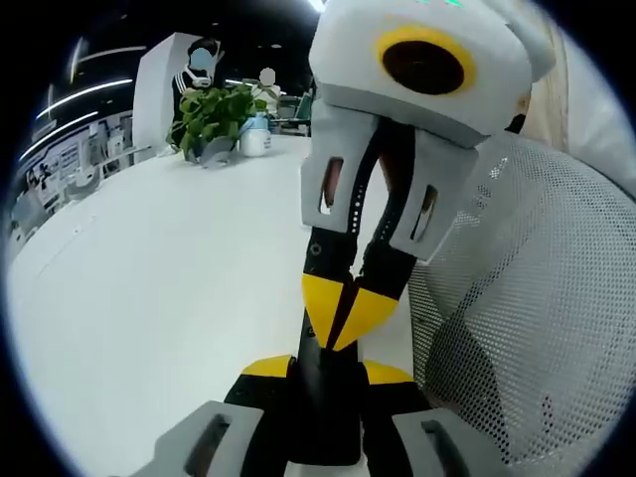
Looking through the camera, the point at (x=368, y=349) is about 5.4 inches away.
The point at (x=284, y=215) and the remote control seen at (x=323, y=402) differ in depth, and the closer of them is the remote control seen at (x=323, y=402).
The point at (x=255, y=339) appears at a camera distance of 5.2 inches.
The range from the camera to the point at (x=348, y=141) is 3.1 inches.
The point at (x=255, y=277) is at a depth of 7.1 inches.
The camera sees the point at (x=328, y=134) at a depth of 3.1 inches.
